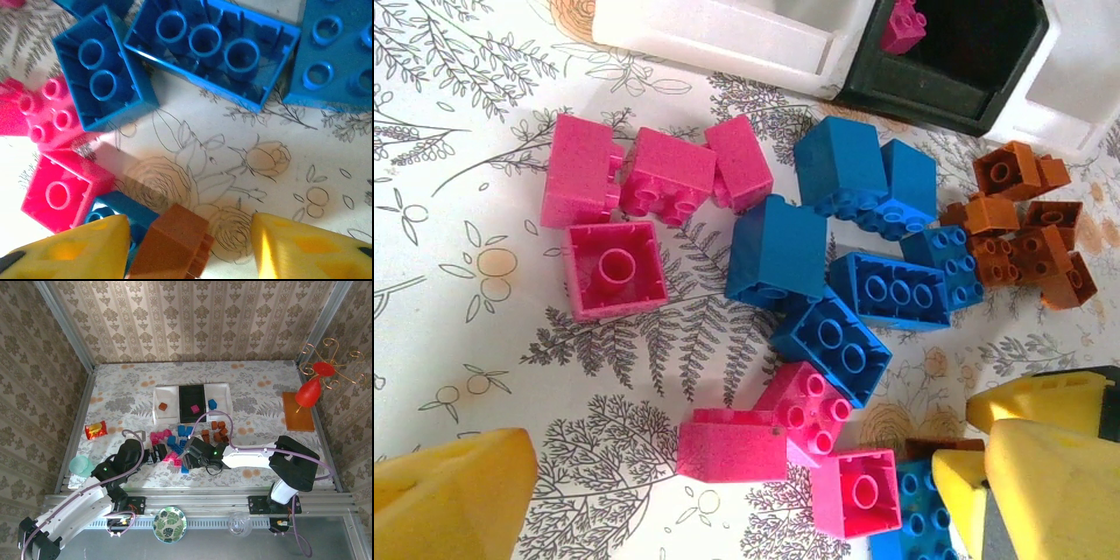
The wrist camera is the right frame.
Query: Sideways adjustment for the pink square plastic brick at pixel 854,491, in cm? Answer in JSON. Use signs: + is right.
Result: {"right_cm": 4}
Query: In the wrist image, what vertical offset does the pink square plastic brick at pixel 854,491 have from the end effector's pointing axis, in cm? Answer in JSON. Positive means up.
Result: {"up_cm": -9}
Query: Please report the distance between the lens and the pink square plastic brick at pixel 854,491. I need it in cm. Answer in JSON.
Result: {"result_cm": 19}
